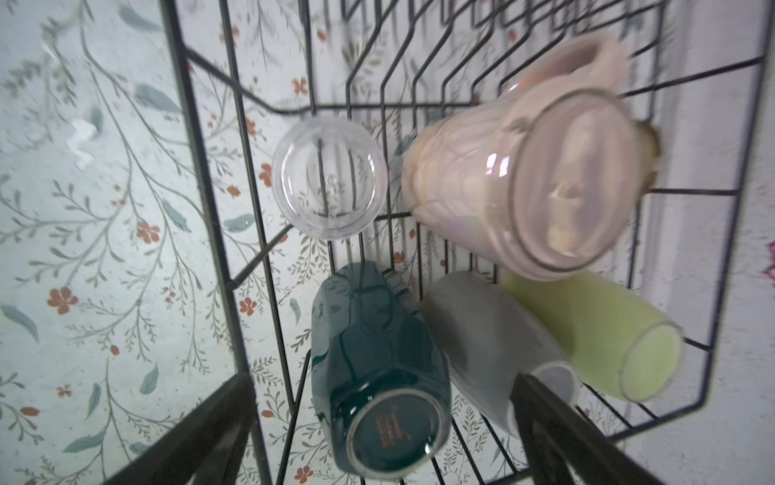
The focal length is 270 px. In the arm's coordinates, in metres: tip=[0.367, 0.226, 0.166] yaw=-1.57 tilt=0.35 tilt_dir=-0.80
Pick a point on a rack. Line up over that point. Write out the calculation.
Rack: pixel (566, 17)
Where the gripper would land: (338, 257)
Gap right in the image ≈ 0.221 m
Gap up in the image ≈ 0.200 m
Image right, in the arm's axes = (cos(yaw), sin(yaw)) = (cos(-1.57), sin(-1.57)) = (0.001, -1.000)
Image up, in the arm's axes = (-sin(yaw), cos(yaw)) = (1.000, 0.001)
Move = gap right × image right + gap up × image up = 0.221 × (0.001, -1.000) + 0.200 × (1.000, 0.001) = (0.200, -0.221) m
New position = tip + move = (0.367, 0.226) + (0.200, -0.221) = (0.567, 0.005) m
Distance to move = √(0.200² + (-0.221)²) = 0.298 m
Lined up to begin with (within 0.02 m)? 0.298 ≥ 0.02, so no
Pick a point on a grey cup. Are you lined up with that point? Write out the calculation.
Grey cup: pixel (493, 340)
Where the gripper would land: (338, 257)
Gap right in the image ≈ 0.088 m
Gap up in the image ≈ -0.030 m
Image right, in the arm's axes = (cos(yaw), sin(yaw)) = (cos(-1.57), sin(-1.57)) = (0.001, -1.000)
Image up, in the arm's axes = (-sin(yaw), cos(yaw)) = (1.000, 0.001)
Move = gap right × image right + gap up × image up = 0.088 × (0.001, -1.000) + (-0.030) × (1.000, 0.001) = (-0.030, -0.088) m
New position = tip + move = (0.367, 0.226) + (-0.030, -0.088) = (0.337, 0.138) m
Distance to move = √((-0.030)² + (-0.088)²) = 0.093 m
Lined up (within 0.02 m)? 0.093 ≥ 0.02, so no
